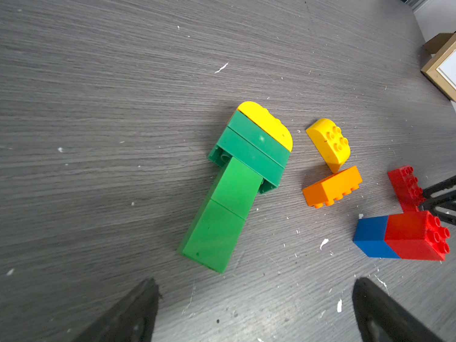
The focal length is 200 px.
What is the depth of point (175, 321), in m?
0.144
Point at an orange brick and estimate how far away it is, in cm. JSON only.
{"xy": [328, 190], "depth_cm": 20.3}
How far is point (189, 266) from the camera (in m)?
0.158
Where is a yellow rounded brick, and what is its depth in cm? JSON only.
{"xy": [332, 146], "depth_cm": 24.4}
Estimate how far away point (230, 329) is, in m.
0.159
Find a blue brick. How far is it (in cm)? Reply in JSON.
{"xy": [371, 228], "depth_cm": 23.5}
